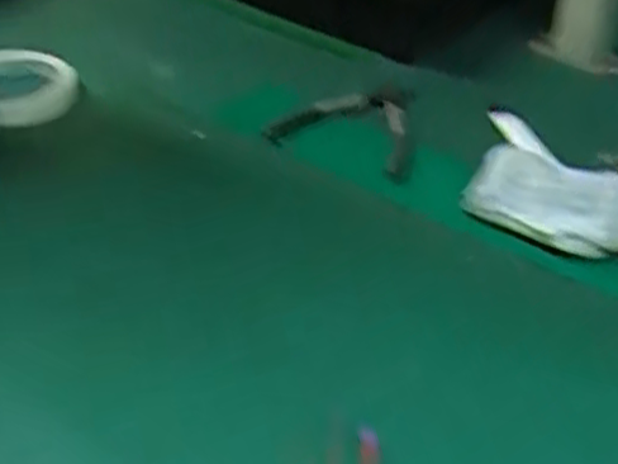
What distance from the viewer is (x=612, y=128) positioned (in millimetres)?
761

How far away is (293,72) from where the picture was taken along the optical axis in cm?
93.7

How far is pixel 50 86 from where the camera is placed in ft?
2.19

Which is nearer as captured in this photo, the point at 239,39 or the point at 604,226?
the point at 604,226

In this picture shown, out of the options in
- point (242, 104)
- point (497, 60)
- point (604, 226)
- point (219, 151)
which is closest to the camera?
point (604, 226)

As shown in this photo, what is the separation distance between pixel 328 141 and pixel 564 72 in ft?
0.77

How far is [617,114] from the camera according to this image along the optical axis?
0.76 m

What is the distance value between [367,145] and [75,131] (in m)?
0.23

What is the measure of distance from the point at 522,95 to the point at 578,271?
0.25 m

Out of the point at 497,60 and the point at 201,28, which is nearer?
the point at 497,60

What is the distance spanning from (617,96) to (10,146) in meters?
0.52

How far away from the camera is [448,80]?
2.239 feet

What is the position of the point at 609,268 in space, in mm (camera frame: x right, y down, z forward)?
(189, 23, 528)

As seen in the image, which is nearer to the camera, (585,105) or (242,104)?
(585,105)

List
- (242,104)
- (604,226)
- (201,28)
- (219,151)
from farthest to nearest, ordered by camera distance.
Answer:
(242,104) → (201,28) → (219,151) → (604,226)

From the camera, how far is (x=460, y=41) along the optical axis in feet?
2.31

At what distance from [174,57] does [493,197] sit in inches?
13.73

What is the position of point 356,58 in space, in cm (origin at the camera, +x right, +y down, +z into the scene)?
(5.8, -21.1, 103.5)

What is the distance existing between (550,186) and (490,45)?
0.627 ft

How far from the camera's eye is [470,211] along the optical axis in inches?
22.64

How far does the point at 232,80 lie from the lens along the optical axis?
2.859 feet

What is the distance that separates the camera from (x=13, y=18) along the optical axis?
67.6cm

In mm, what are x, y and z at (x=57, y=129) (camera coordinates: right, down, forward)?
(-193, -78, 661)
